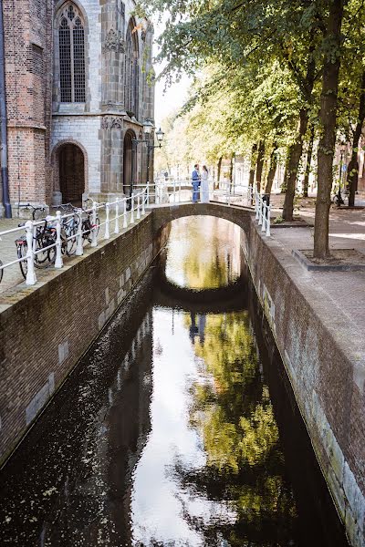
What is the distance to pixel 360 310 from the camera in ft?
28.0

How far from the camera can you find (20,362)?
7.80 metres

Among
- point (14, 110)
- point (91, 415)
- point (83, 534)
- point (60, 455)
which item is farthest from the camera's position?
point (14, 110)

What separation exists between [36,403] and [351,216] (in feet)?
57.7

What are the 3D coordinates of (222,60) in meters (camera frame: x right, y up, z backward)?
(0.91, 4.88, -13.25)

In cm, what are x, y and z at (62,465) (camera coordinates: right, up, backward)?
(-160, -256, -772)

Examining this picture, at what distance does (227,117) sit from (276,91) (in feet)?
17.5

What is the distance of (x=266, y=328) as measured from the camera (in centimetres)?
1484

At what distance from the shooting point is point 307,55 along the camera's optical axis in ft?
51.4

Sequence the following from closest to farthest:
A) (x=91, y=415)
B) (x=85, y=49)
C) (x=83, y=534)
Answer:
(x=83, y=534)
(x=91, y=415)
(x=85, y=49)

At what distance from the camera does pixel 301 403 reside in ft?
30.9

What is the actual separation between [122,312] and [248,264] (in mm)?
9381

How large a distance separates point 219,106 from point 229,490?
21.4 m

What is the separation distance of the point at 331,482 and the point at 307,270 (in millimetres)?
5199

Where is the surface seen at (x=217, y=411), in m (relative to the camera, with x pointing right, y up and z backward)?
(0.60, -2.37, -9.90)

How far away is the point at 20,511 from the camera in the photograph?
659 centimetres

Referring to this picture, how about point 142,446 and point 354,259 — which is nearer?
point 142,446

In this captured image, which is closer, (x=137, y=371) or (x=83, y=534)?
(x=83, y=534)

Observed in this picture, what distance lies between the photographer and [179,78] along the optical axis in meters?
11.6

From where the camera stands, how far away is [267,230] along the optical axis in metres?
16.8

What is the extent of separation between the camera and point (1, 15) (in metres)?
18.7

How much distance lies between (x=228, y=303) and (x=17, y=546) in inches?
521

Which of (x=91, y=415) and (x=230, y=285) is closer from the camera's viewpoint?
(x=91, y=415)
